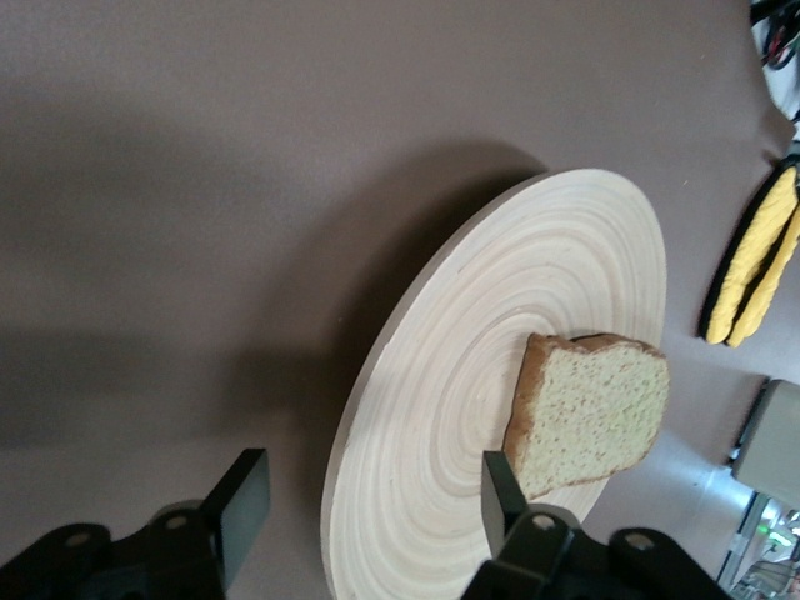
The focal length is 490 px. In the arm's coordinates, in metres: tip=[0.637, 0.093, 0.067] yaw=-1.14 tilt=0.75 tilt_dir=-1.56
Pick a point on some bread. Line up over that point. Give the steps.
Bread: at (588, 414)
Where the gripper would land: (276, 403)
Error right in the picture ~ 0.210 m
Error up in the picture ~ -0.080 m
Picture right, in the arm's axes = (cos(yaw), sin(yaw)) = (cos(-1.14), sin(-1.14)) = (0.418, -0.909)
Picture up, in the arm's axes = (-sin(yaw), cos(yaw)) = (0.909, 0.418)
Move = error right * picture right + error up * picture up = 0.210 * (0.418, -0.909) + (-0.080) * (0.909, 0.418) = (0.015, -0.224) m
Goal = tip + move = (0.637, 0.093) + (0.015, -0.224) = (0.652, -0.131) m
Length of the move = sqrt(0.015**2 + (-0.224)**2) = 0.225 m
Already lined up (within 0.02 m)? 0.225 >= 0.02, so no
